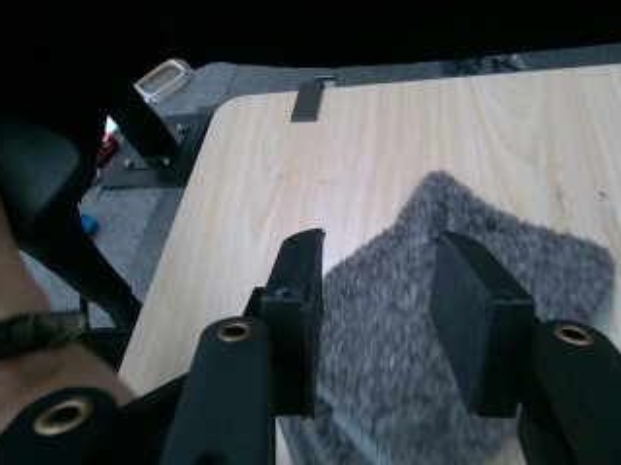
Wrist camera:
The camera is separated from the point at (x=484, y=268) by 82 millimeters.
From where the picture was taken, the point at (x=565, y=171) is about 257 millimeters away.
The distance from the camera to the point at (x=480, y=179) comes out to 271 millimeters.
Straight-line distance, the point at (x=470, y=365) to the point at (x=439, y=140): 244 millimeters.
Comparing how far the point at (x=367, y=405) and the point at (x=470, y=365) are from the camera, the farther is the point at (x=367, y=405).
